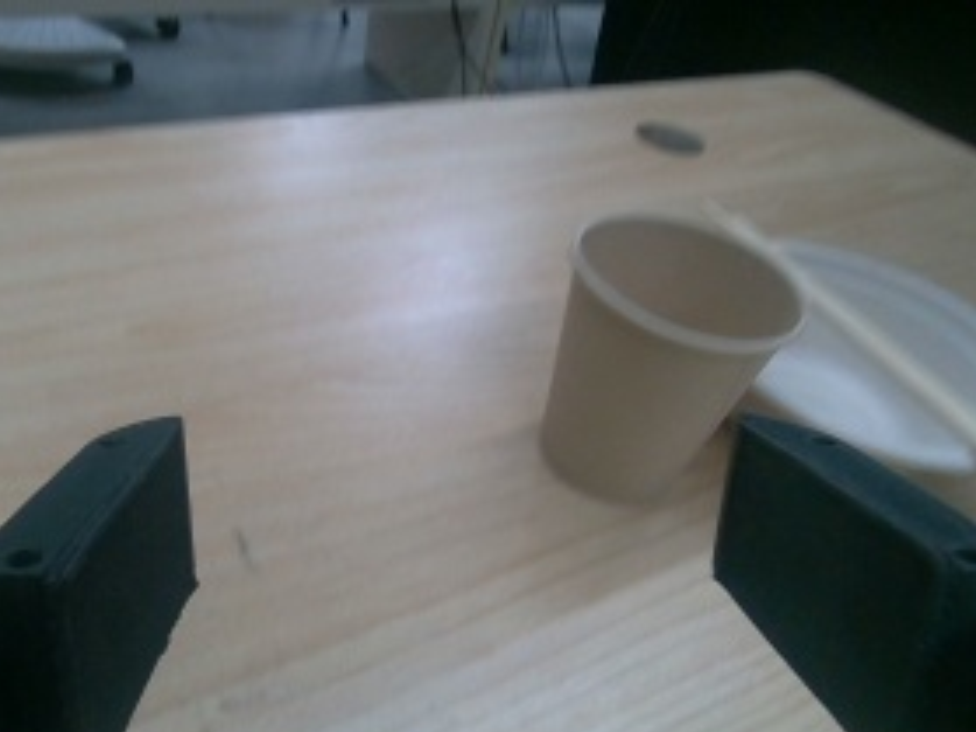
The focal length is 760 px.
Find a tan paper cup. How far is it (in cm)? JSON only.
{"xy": [662, 351], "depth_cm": 21.5}
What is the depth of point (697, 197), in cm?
46.3
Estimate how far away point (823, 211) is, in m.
0.47
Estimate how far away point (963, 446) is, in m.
0.28
